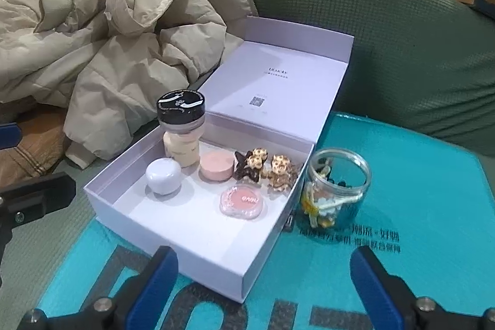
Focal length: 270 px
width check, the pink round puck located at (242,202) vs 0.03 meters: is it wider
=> Yes
